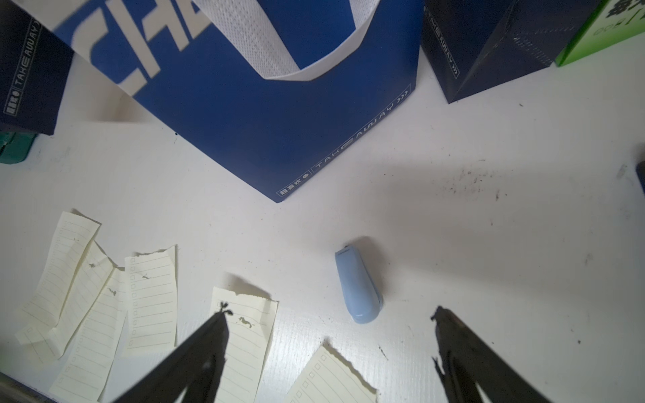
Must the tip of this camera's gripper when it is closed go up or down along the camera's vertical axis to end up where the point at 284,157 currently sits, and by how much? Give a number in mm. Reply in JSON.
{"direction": "up", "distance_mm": 85}

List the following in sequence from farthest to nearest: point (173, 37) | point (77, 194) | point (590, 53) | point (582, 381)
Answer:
point (77, 194)
point (590, 53)
point (582, 381)
point (173, 37)

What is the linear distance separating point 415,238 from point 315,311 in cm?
12.0

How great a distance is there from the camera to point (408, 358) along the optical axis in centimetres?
19.9

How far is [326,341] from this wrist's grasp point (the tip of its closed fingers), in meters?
0.145

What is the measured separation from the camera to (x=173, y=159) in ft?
1.032

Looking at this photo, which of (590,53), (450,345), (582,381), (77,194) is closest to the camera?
(450,345)

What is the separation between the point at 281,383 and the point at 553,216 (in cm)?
28.8

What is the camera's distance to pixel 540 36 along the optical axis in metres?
0.180

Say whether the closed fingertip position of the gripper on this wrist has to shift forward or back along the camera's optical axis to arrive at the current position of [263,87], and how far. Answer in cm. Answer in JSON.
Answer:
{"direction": "forward", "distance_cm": 5.8}

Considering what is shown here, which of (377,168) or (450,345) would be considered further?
(377,168)

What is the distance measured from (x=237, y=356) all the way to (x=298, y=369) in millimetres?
68

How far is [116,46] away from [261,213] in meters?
0.180

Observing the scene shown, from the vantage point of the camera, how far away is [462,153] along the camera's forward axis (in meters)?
0.228

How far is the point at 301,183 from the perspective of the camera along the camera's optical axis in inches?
10.02

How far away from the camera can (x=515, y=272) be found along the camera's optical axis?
195 mm

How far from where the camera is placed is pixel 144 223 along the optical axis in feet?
0.988

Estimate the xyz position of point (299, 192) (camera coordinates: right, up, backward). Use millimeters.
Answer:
(-33, 5, -259)

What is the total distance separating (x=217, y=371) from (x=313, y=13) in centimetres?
18.2

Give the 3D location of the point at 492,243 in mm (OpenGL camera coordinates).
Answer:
(149, -39, -204)

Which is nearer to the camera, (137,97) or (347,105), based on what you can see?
(137,97)

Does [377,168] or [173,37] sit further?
[377,168]

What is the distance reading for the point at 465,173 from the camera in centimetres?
22.3

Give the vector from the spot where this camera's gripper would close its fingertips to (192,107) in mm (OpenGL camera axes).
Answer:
(-85, 102, -45)

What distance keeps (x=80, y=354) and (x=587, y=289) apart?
538 mm

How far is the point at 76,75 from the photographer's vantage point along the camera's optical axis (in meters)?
0.417

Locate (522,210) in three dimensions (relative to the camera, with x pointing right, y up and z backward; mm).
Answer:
(176, -11, -204)
